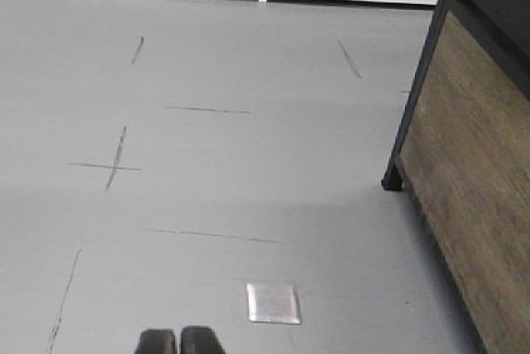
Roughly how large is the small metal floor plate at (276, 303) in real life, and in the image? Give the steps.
True size: about 11.6 cm
Endpoints: (248, 303), (298, 303)
Size in the image = 298 - 248 = 50 px
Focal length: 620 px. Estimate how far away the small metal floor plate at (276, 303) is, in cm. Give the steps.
Distance from the camera = focal length * true size / size in the image = 620 * 11.6 / 50 = 143.8 cm
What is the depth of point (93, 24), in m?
2.83
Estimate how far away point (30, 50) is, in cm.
255.1
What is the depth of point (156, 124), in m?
2.09
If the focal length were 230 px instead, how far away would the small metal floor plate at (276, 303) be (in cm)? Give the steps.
Distance from the camera = focal length * true size / size in the image = 230 * 11.6 / 50 = 53.4 cm
